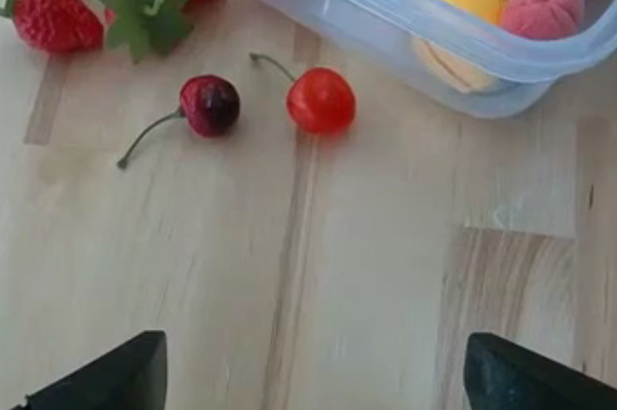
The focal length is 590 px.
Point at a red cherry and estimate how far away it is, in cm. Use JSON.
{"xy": [322, 100], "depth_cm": 21.3}
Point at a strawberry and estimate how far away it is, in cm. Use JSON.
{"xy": [55, 20], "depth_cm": 24.1}
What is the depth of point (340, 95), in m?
0.214
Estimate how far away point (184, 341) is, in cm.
21.1
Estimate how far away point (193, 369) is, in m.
0.208
